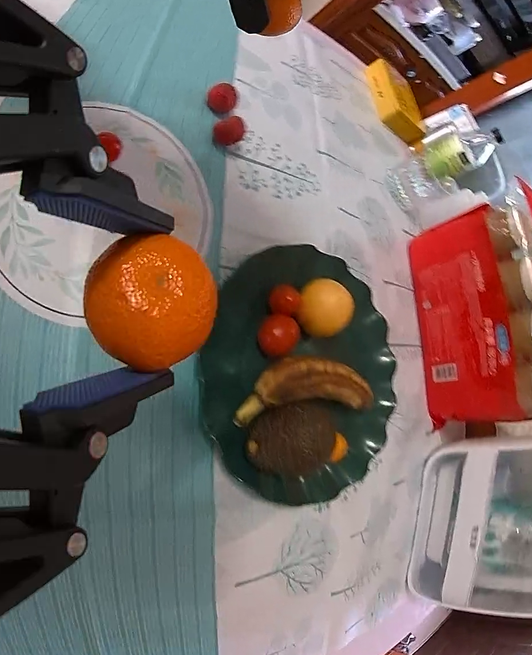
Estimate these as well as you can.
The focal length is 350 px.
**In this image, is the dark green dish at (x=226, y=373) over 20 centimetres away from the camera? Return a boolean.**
true

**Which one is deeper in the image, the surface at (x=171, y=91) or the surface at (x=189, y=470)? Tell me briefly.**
Looks like the surface at (x=171, y=91).

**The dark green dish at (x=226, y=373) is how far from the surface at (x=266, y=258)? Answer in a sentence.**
I'd say 10.3 centimetres.

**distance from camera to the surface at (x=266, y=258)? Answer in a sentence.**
I'd estimate 29.7 centimetres.

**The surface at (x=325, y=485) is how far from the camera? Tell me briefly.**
Depth: 30.0 centimetres.

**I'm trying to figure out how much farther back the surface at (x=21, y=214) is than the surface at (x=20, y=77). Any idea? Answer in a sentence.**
The surface at (x=21, y=214) is farther by 15.3 centimetres.

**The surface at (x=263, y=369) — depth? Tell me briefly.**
Looks like 29.8 centimetres.

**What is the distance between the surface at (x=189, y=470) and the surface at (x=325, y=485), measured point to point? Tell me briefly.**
Roughly 12.9 centimetres.

